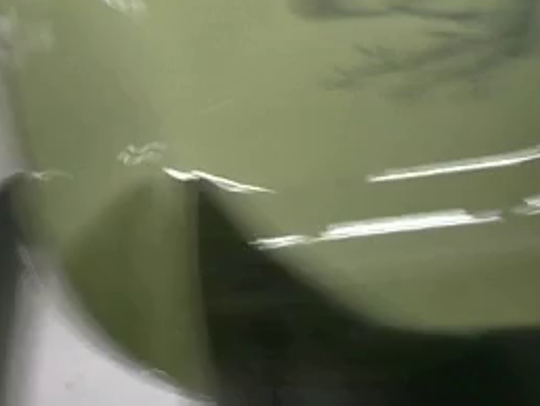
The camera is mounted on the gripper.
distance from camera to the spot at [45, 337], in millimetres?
The camera is 298 mm from the spot at [45, 337].

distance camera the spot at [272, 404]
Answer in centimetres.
7.4 cm from the camera.

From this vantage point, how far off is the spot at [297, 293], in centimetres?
Close to 9.3 cm.

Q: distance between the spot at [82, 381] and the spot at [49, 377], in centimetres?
That's roughly 1.3 cm.

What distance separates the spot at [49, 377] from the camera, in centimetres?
It's roughly 30.4 cm from the lens.

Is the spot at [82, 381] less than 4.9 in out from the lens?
no

